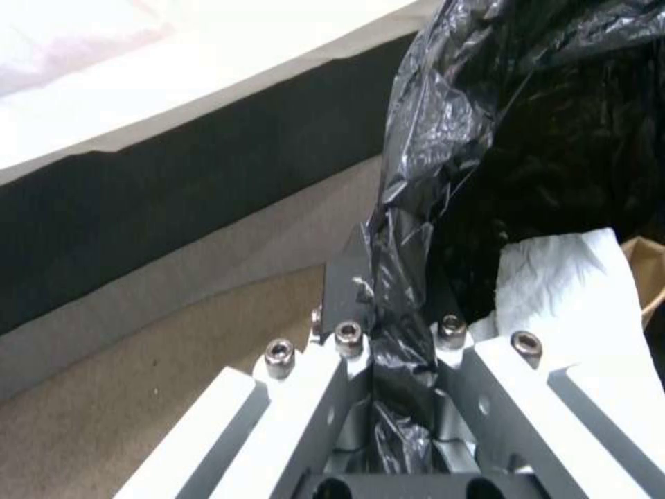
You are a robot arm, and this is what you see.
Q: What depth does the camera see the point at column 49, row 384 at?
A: 51.0cm
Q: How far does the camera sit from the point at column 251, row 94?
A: 32.5cm
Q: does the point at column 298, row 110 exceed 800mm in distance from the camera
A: no
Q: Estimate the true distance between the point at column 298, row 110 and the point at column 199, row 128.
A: 10.5cm
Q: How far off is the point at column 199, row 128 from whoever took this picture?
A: 31.7cm
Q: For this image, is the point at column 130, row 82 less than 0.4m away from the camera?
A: yes
